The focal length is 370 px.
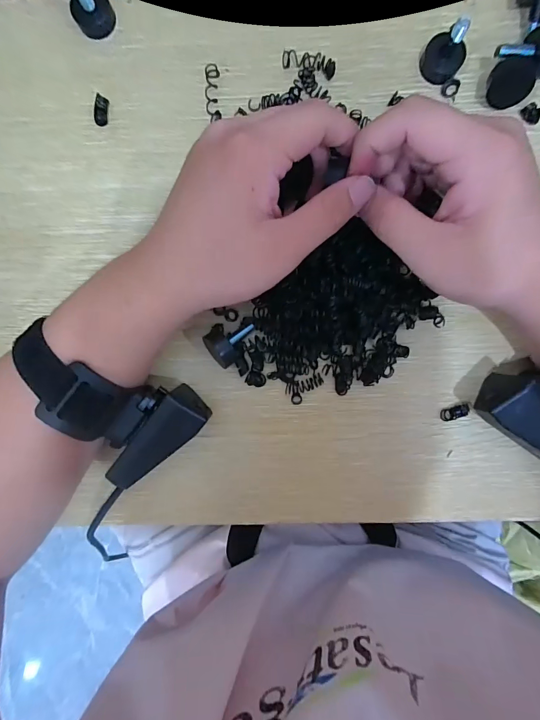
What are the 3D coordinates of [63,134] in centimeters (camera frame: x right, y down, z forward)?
(-13.7, -14.9, 24.2)

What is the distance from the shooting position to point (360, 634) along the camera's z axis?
0.202m

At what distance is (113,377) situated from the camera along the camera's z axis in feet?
0.652

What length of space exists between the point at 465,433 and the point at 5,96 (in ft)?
1.253

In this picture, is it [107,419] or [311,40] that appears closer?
[107,419]

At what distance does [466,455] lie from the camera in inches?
9.96

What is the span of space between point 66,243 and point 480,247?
25.1 centimetres

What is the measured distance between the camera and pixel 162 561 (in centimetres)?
38.9

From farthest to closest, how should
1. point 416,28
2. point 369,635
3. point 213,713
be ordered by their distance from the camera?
point 416,28 → point 369,635 → point 213,713

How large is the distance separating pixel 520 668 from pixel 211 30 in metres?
0.413

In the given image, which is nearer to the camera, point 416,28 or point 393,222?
point 393,222

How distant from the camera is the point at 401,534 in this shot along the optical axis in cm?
35.7

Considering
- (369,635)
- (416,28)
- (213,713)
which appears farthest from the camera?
(416,28)

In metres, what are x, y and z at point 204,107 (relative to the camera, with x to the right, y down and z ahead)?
(-0.042, -0.164, 0.238)

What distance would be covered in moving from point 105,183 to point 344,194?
0.535 ft

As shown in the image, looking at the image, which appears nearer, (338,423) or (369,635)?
(369,635)

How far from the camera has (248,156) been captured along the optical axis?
163mm

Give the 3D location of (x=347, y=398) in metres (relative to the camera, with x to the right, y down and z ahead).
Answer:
(0.053, 0.026, 0.249)

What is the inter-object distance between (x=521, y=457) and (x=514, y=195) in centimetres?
17.9

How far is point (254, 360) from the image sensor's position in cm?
24.7

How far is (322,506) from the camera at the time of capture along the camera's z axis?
0.840ft

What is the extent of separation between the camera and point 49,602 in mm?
1044

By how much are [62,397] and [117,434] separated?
3.9cm
